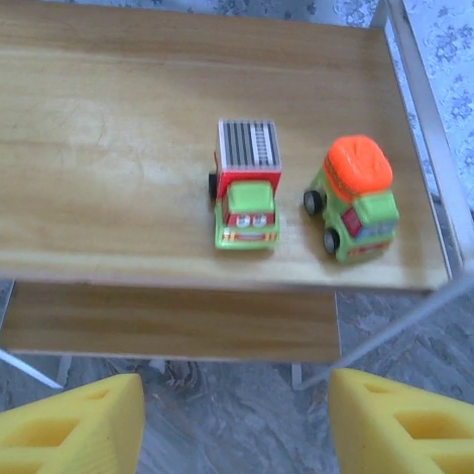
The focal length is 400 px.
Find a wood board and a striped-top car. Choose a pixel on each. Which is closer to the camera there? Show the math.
Wood board: at (52, 317), depth ≈ 33.7 cm
Striped-top car: at (243, 183), depth ≈ 16.8 cm
Depths: 16.8 < 33.7
Closer to the camera: striped-top car
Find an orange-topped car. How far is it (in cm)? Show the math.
Position in the image: (350, 191)
Opposite edges: (340, 137), (359, 259)
Span in pixels = √((359 − 340)² + (259 − 137)²) = 123 px
Physical span ≈ 5.7 cm
Depth = focal length × physical span ÷ span in pixels = 400 × 5.7 ÷ 123 = 18.5 cm
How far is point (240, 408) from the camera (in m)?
0.464
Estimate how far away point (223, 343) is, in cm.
33.8
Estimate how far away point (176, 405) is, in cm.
46.0
